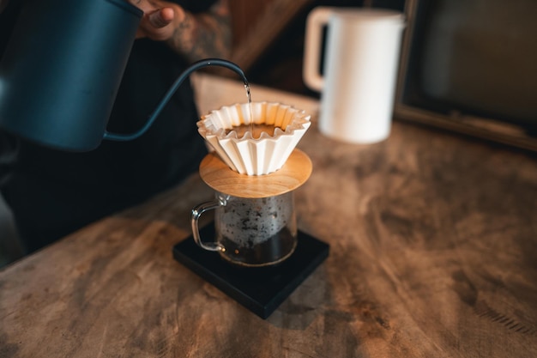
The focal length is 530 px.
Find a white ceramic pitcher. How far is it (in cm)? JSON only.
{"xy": [354, 70], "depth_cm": 92.3}
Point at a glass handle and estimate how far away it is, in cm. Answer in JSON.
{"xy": [196, 225], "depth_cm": 59.3}
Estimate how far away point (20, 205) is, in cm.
84.8
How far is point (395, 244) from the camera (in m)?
0.711
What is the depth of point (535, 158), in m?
0.952
